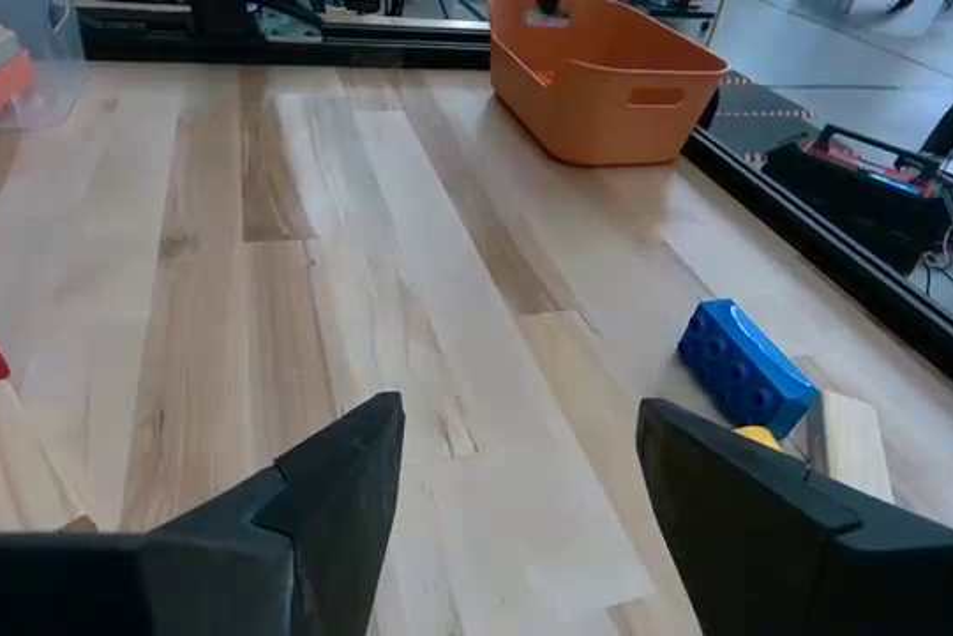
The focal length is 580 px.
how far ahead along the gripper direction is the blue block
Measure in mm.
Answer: 140 mm.
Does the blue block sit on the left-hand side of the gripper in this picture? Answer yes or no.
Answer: No.
